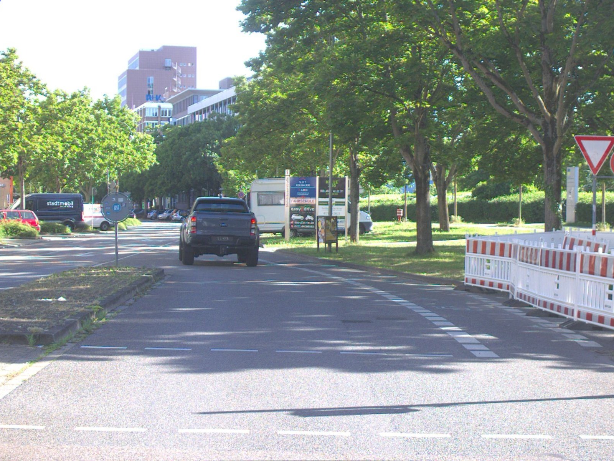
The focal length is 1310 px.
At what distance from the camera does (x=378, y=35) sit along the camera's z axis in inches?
1579

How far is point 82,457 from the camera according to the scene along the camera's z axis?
308 inches

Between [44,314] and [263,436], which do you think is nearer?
[263,436]

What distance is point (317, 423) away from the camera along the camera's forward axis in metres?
9.35

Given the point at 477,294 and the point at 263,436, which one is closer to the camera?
the point at 263,436

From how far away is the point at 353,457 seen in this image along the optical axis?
805 centimetres

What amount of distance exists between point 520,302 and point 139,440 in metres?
13.9

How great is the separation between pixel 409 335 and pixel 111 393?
20.5 ft

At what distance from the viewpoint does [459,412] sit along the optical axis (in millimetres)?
9943

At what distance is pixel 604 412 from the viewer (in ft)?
33.0

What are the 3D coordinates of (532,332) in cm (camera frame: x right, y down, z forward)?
(284, 128, 1661)

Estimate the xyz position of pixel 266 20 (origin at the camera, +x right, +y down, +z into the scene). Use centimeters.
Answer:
(-118, -612, 3870)

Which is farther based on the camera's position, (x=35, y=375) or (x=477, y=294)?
(x=477, y=294)

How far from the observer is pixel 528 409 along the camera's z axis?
404 inches

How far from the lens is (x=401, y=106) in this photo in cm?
4003

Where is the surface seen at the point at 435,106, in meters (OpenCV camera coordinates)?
(3.86, -3.69, 39.57)

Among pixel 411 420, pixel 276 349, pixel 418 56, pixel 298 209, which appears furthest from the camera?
pixel 298 209

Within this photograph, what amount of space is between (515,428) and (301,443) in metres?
1.65

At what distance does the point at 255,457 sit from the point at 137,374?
3.99 m

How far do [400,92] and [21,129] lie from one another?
34.6 metres

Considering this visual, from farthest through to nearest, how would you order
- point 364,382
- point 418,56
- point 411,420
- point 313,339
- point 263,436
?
point 418,56
point 313,339
point 364,382
point 411,420
point 263,436

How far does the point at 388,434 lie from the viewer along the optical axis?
29.5ft

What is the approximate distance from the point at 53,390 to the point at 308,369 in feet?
9.05
